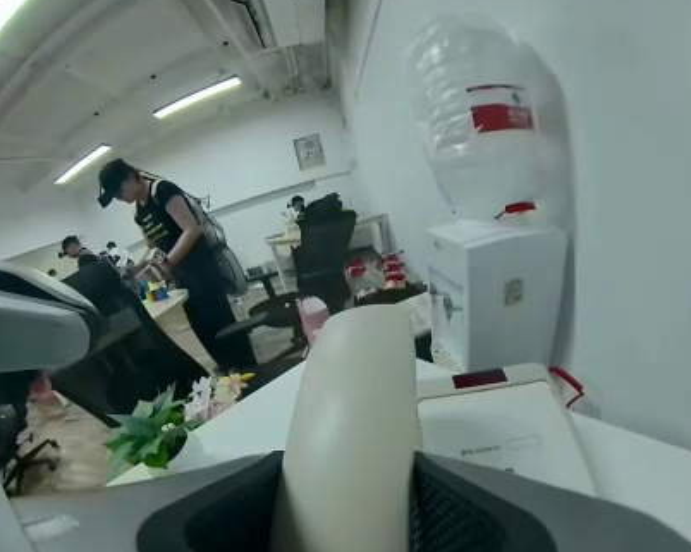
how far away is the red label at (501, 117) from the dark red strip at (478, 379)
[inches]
22.2 inches
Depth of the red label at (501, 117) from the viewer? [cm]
47.5 centimeters
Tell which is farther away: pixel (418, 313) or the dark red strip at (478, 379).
Pixel (418, 313)
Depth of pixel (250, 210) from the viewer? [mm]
4657 millimeters
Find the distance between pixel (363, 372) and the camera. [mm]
94 millimeters
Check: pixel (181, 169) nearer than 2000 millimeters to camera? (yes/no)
No
